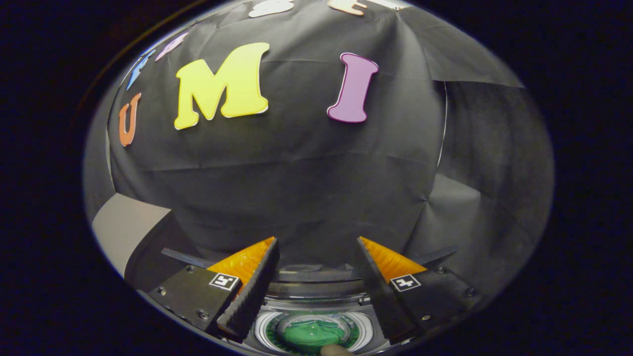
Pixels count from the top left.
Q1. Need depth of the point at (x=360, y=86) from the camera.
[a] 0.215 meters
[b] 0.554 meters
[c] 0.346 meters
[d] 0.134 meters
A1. c

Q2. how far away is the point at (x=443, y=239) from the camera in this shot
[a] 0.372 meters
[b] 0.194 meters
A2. a

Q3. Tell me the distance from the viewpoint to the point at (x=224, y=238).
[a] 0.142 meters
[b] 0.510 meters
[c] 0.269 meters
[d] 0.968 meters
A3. b

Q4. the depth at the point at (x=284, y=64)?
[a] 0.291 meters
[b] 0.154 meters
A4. a

